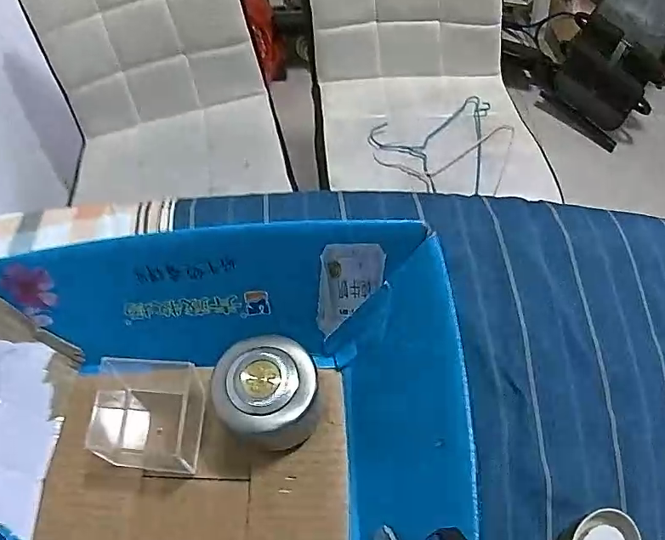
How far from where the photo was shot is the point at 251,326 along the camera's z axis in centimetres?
36.2

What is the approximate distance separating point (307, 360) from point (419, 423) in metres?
0.084

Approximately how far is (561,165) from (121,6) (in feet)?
4.173

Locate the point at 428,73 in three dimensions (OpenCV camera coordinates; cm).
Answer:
(21.6, -41.8, 104.3)

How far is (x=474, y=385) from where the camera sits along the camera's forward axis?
1.221 feet

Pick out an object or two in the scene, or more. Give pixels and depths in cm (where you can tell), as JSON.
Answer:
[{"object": "open blue cardboard box", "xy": [405, 419], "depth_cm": 29.6}, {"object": "clear plastic cube", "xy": [145, 423]}, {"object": "silver round tin", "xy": [264, 394], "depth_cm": 31.0}, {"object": "blue striped cloth", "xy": [600, 360], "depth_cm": 38.3}]

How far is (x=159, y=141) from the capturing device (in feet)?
3.273

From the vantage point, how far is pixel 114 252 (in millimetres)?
323

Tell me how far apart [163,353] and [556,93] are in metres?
1.631

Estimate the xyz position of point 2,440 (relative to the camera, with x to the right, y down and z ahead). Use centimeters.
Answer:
(-24.5, 12.1, 31.7)

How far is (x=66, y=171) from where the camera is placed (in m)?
1.223

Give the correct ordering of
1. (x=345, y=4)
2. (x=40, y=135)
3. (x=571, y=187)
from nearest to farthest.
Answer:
(x=345, y=4) < (x=40, y=135) < (x=571, y=187)

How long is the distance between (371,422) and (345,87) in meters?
0.846

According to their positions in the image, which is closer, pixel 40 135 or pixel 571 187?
pixel 40 135

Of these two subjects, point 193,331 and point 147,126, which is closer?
point 193,331

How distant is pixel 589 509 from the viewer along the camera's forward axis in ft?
1.051

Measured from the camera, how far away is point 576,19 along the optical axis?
152.1cm

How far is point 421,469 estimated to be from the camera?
0.269 metres
